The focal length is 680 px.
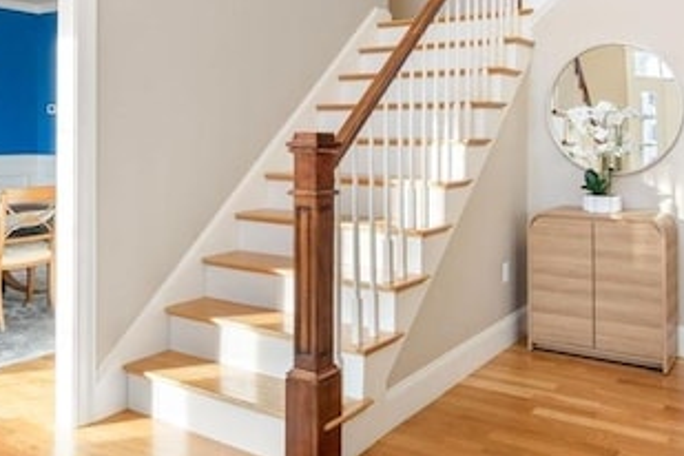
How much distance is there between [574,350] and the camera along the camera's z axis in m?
3.79

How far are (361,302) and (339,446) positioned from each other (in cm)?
60

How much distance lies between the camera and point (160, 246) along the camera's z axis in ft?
11.1

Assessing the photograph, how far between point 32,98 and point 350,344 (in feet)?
20.8

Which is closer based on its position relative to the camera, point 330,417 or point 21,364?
point 330,417

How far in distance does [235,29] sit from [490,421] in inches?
93.4

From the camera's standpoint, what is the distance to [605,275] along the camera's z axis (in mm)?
3621

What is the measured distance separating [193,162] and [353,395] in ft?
4.85

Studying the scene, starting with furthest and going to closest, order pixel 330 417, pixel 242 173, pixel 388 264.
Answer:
pixel 242 173 > pixel 388 264 > pixel 330 417

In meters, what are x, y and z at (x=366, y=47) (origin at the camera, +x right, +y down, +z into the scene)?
(0.17, -1.23, 4.53)

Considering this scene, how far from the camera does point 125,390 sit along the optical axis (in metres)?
3.22

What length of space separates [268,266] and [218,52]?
1.17 meters

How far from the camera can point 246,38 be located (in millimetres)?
3719

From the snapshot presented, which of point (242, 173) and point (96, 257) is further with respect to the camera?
point (242, 173)

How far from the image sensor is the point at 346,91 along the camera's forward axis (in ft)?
14.1

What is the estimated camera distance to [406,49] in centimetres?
290

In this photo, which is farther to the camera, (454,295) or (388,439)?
(454,295)

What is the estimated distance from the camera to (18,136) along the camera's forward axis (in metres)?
7.78

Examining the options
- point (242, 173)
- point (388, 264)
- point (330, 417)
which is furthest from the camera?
point (242, 173)

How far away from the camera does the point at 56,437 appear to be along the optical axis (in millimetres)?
2975

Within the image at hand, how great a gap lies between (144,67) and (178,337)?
1.30 m

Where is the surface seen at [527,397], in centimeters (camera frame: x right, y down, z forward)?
(91, 81, 326)

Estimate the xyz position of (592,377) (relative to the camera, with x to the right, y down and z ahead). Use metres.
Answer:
(1.32, 0.78, 3.51)
